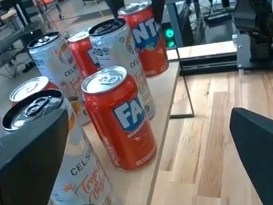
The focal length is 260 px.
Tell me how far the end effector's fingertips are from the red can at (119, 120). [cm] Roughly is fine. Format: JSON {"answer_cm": 18}
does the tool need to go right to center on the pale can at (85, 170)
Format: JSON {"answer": false}
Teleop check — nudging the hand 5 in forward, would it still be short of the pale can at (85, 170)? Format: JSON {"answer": false}
